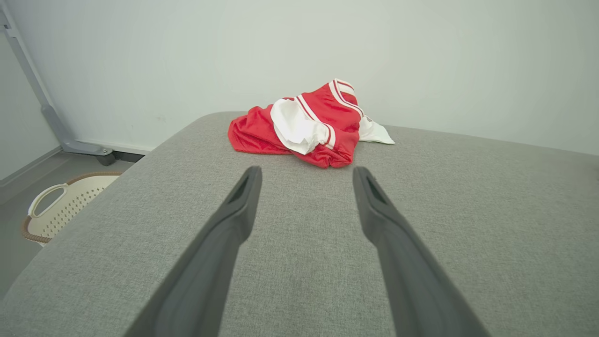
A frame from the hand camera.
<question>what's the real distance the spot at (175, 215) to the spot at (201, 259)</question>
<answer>Around 23.3 centimetres.</answer>
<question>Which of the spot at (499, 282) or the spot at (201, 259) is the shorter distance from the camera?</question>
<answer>The spot at (201, 259).</answer>
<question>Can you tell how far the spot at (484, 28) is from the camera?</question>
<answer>Around 50.6 centimetres.</answer>
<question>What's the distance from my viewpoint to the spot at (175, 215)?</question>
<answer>Around 26.2 centimetres.</answer>
